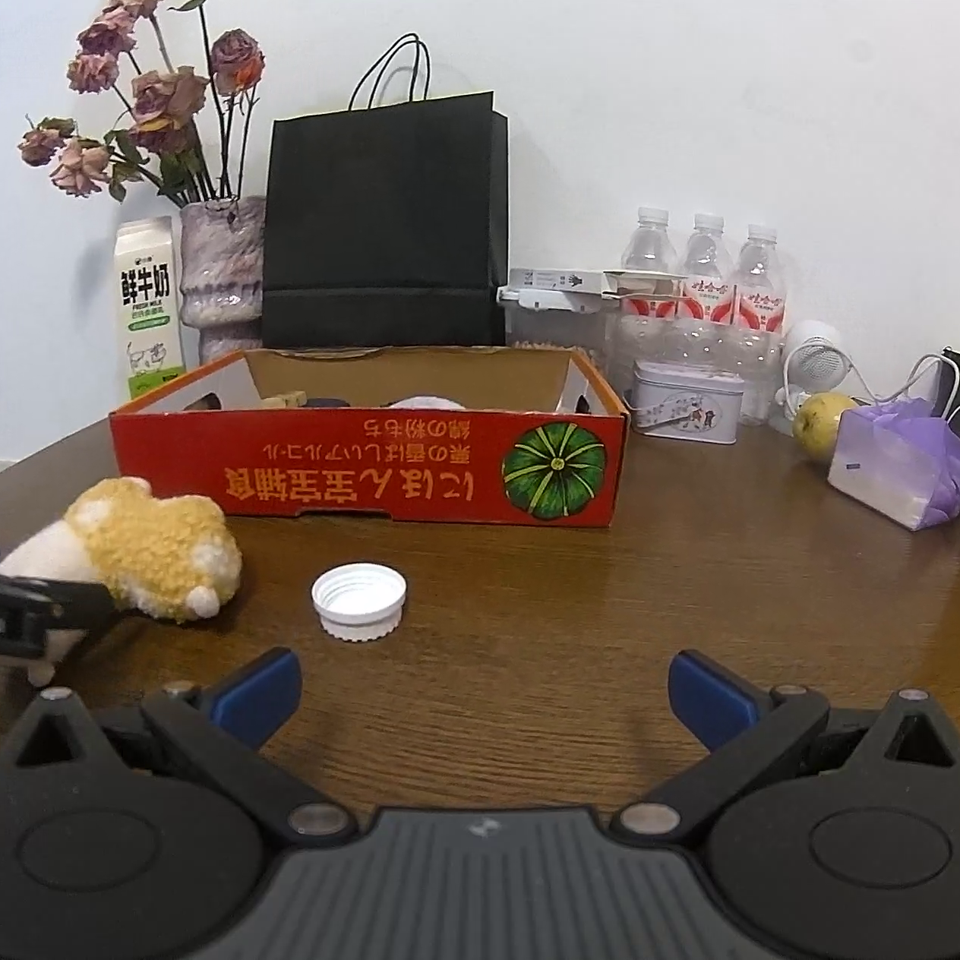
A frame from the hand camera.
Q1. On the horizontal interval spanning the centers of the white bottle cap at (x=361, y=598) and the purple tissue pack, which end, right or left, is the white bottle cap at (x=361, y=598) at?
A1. Left.

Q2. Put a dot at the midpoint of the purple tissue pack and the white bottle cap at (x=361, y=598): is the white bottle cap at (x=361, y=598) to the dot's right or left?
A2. Left.

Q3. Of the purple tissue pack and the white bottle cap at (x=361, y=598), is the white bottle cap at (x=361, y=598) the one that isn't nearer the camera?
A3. No.

